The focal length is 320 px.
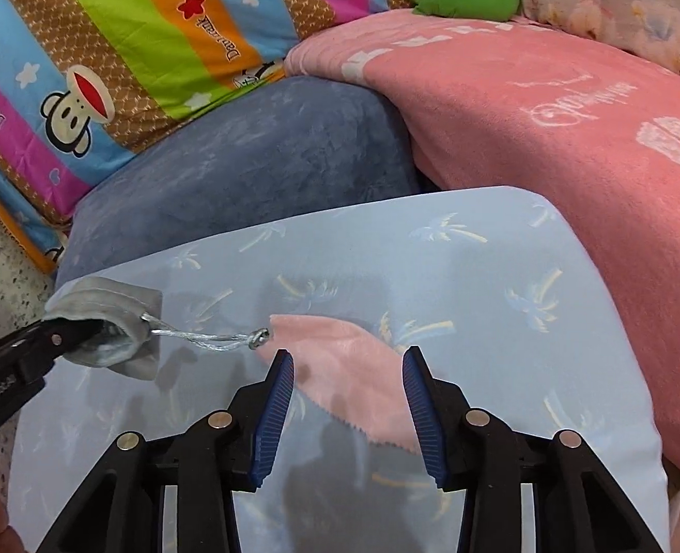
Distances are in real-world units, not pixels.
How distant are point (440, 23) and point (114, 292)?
853 mm

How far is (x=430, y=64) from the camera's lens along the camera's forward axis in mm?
381

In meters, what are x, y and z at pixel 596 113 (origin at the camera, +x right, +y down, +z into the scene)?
(0.270, -0.176, 0.224)

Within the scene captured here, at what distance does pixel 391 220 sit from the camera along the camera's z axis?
0.857 feet

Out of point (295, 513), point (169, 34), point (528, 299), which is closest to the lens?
point (295, 513)

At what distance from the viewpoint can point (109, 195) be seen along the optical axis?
547 millimetres

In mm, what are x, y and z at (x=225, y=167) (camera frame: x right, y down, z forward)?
(-180, -170, 461)

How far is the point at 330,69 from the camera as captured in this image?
0.567 metres

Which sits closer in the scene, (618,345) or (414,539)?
(414,539)

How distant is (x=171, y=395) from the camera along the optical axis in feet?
0.678

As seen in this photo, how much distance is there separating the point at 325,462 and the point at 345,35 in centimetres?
82.8

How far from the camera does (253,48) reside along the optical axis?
63.7 cm

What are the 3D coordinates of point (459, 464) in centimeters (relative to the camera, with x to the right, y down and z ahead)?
(2.9, 4.5, 6.4)

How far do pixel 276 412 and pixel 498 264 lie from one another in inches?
7.23

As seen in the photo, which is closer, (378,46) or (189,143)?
(378,46)

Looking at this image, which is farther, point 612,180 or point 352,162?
point 352,162

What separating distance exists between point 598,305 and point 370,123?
1.509ft

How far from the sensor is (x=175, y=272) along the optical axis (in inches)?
11.70

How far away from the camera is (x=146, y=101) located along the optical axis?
574mm

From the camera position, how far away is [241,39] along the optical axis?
0.599 metres

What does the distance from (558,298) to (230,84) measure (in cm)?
83.9

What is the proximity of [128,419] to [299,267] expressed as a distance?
7.66 inches

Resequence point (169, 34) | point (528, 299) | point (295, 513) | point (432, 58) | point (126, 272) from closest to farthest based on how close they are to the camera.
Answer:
point (295, 513) → point (528, 299) → point (126, 272) → point (432, 58) → point (169, 34)
